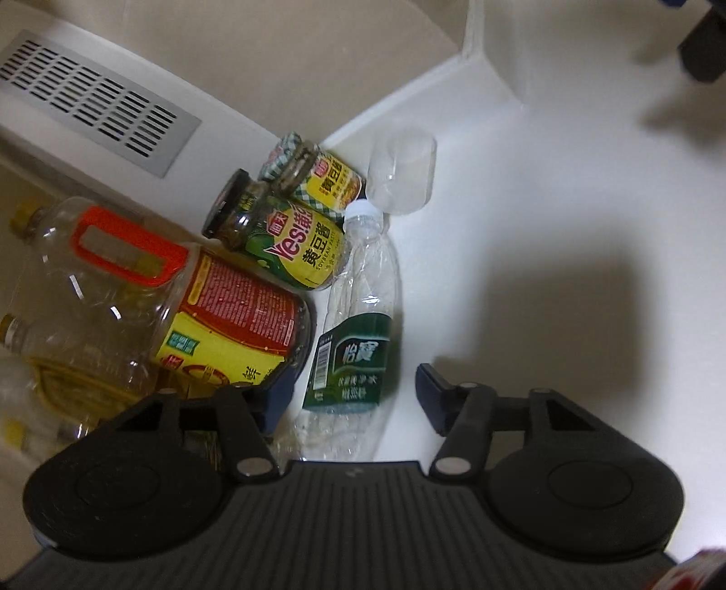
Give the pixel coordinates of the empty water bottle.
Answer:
(359, 318)

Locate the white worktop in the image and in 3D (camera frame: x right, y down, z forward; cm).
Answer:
(545, 218), at (10.5, -4.0, 16.8)

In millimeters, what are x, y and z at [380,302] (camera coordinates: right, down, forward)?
(16, 8, 235)

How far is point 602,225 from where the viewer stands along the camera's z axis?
0.137 meters

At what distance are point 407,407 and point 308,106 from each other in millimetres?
280

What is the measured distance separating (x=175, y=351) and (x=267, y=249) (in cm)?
11.2

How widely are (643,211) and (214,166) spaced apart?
35.3cm

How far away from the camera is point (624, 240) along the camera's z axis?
0.125 m

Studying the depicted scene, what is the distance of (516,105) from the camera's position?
211 millimetres

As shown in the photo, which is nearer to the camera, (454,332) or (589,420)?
(589,420)

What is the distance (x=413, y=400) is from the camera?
18.8cm

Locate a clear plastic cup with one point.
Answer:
[402,173]

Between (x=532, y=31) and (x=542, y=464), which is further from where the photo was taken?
(x=532, y=31)

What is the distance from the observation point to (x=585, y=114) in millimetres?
163

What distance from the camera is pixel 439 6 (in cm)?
19.0

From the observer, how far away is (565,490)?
0.154 ft

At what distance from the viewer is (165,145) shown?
10.95 inches

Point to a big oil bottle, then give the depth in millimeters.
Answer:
[136,295], 220 millimeters

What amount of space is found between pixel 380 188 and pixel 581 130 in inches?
7.73

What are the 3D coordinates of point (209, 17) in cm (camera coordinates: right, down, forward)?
(-13.0, -23.8, 20.5)

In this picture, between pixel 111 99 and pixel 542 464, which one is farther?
pixel 111 99
